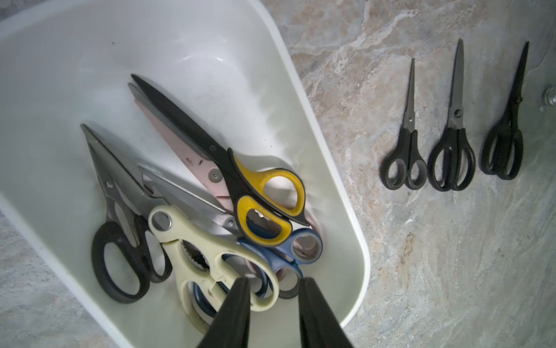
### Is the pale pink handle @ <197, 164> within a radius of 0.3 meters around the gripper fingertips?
yes

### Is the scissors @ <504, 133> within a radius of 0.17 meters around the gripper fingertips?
no

